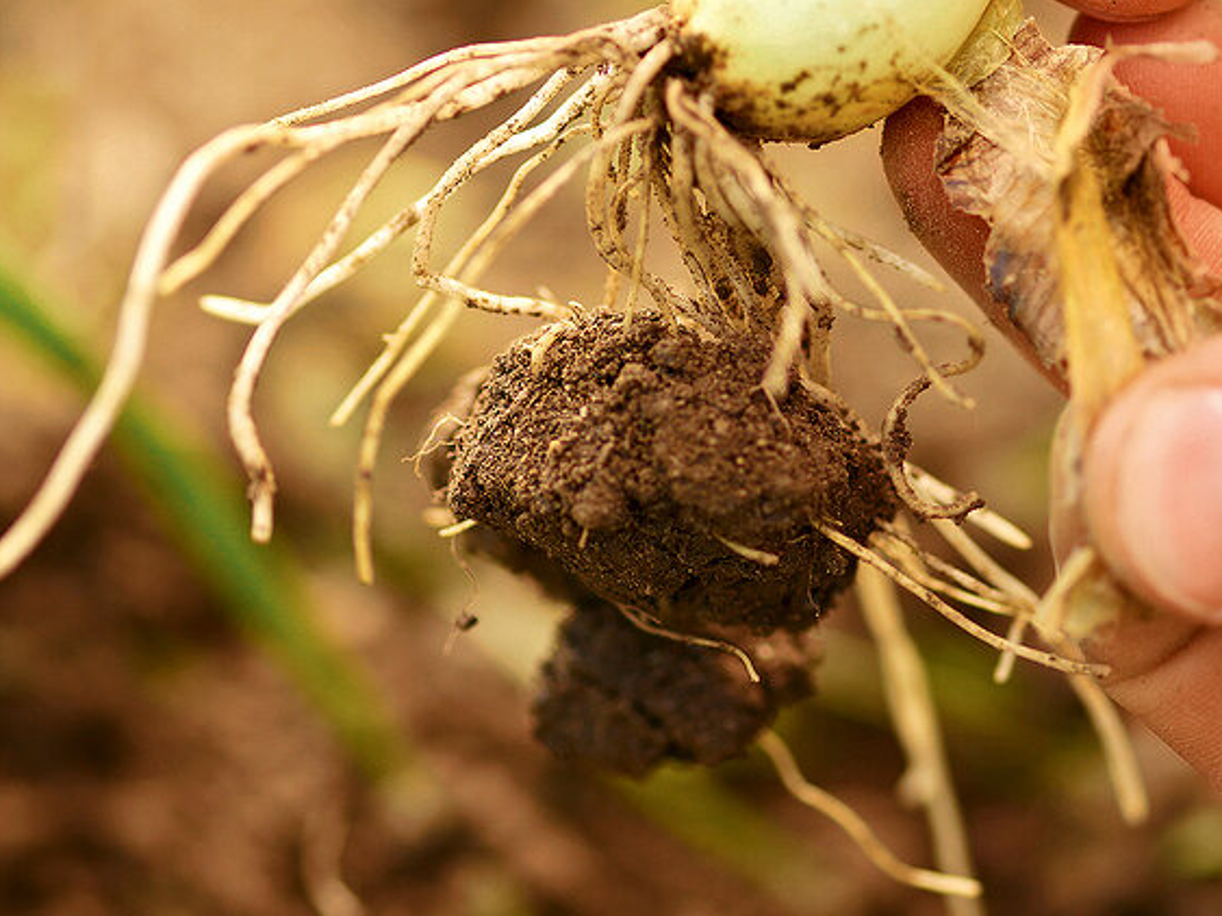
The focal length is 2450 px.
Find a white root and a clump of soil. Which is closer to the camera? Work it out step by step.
White root: at (949, 858), depth ≈ 20.4 cm
Clump of soil: at (667, 472), depth ≈ 17.0 cm
Compare the depths: 17.0 < 20.4
Closer to the camera: clump of soil
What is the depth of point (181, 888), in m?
0.24
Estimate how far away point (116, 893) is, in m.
0.24
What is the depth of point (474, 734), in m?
0.25
